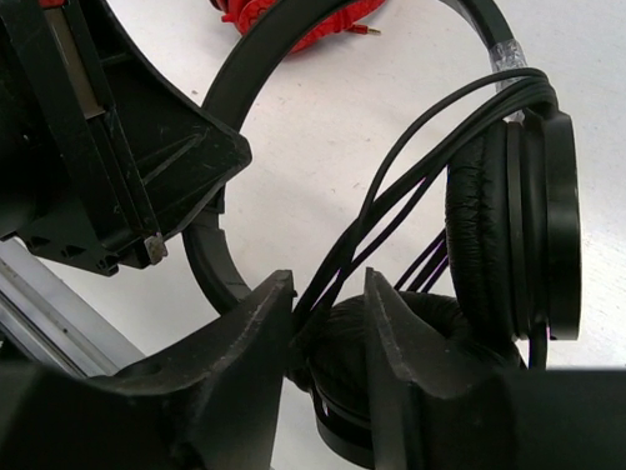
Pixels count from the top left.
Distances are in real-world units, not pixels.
Euclidean distance the spot at pixel <63, 88> to the spot at pixel <521, 28>: 16.5 in.
3D distance between the spot at pixel <181, 430> and the spot at pixel <620, 224>: 14.5 in.
d(the spot at pixel <26, 10>, the spot at pixel <128, 14>): 19.9 in.
viewer distance to the spot at pixel <26, 10>: 4.7 in.
